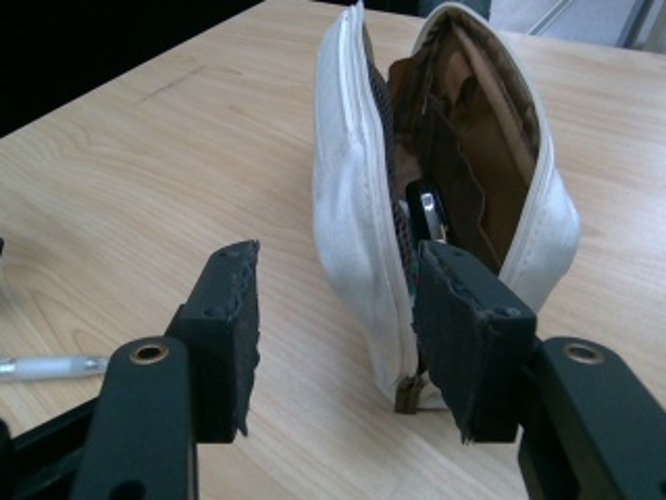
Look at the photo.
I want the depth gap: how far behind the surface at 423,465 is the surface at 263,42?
31.0cm
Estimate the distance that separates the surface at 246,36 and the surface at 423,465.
48.8cm
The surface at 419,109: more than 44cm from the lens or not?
no
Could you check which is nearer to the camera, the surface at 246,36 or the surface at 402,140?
the surface at 402,140
